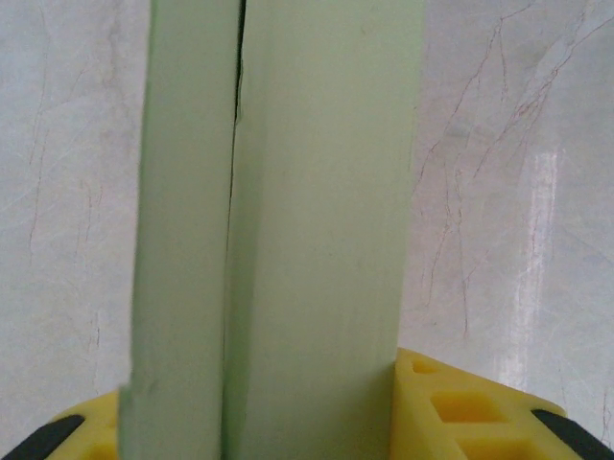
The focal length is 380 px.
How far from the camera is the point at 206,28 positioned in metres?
0.059

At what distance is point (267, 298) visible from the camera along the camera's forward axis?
6.8 centimetres

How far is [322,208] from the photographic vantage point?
0.071 metres

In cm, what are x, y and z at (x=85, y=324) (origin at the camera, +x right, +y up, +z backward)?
(-10.9, -4.7, -18.9)

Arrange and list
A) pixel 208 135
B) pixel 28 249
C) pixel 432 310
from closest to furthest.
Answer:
1. pixel 208 135
2. pixel 432 310
3. pixel 28 249

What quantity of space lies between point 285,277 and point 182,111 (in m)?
0.033

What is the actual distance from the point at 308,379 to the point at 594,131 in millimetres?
190

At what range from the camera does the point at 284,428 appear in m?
0.069

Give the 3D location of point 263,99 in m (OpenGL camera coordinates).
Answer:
(-0.007, 0.023, -0.066)

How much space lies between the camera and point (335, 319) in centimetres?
7.2

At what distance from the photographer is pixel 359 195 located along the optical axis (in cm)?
7.3

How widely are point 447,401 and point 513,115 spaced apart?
0.531ft

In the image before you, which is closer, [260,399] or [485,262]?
[260,399]

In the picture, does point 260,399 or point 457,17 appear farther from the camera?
point 457,17

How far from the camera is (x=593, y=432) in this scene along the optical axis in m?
0.163

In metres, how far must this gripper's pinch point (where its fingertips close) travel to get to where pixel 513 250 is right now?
0.130

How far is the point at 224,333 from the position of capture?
0.216 ft

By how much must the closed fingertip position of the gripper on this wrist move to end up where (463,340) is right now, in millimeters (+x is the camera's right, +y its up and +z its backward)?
(74, -15, -79)

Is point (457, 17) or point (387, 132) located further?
point (457, 17)

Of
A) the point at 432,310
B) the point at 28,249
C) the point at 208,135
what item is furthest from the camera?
the point at 28,249

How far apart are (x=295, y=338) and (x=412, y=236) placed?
0.406 feet

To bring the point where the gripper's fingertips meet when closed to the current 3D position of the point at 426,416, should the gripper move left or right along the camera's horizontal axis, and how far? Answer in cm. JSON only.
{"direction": "right", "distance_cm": 2.0}

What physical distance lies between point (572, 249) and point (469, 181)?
0.182 feet

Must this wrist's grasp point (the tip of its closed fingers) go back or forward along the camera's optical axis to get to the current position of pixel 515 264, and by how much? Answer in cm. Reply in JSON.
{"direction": "forward", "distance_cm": 8.1}

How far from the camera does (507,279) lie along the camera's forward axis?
173mm

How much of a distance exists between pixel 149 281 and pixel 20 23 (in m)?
0.246

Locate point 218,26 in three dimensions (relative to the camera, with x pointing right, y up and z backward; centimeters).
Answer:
(-1.3, 3.3, -6.0)
